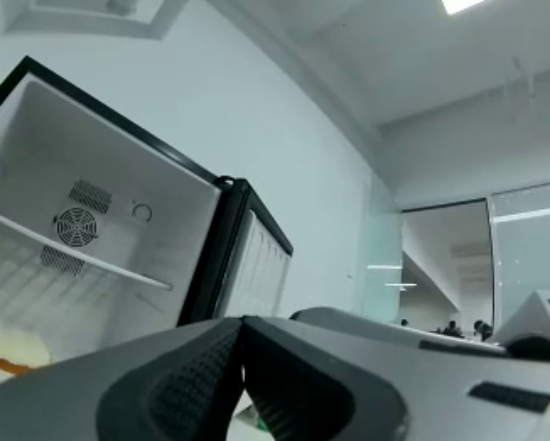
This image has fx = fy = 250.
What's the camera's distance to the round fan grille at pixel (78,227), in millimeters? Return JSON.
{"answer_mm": 426}
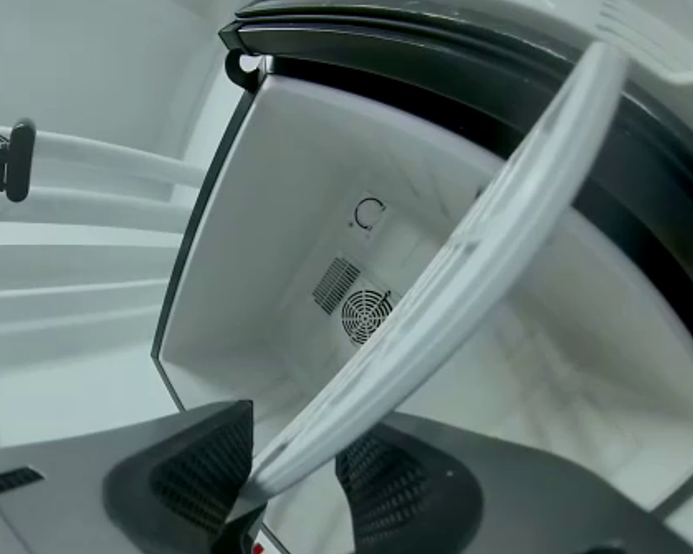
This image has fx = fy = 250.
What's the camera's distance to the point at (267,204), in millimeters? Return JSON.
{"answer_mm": 268}
